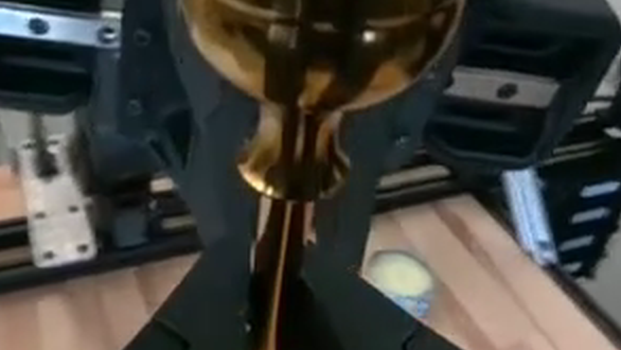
<question>Now find how far pixel x=460, y=240 is from pixel x=533, y=334. Use cm.</question>
<answer>11.0 centimetres</answer>
<question>Now find how far pixel x=162, y=64 is from pixel x=569, y=164. Use cm.</question>
<answer>66.1 centimetres</answer>
<question>Now find how far pixel x=259, y=162 is from pixel x=98, y=151. Use cm.</question>
<answer>47.2 centimetres</answer>
<question>Does pixel x=583, y=240 or pixel x=98, y=151 sit farther from the camera?</question>
<answer>Pixel x=583, y=240</answer>
<question>What distance separates pixel x=460, y=240 from the camera (cm)?</question>
<answer>69.7 centimetres</answer>
<question>In this picture, how far from the camera is pixel x=259, y=162 (cm)?</question>
<answer>8.7 centimetres</answer>
<question>Could you check if pixel x=569, y=164 is closer to the camera than 40 centimetres?</question>
<answer>No</answer>
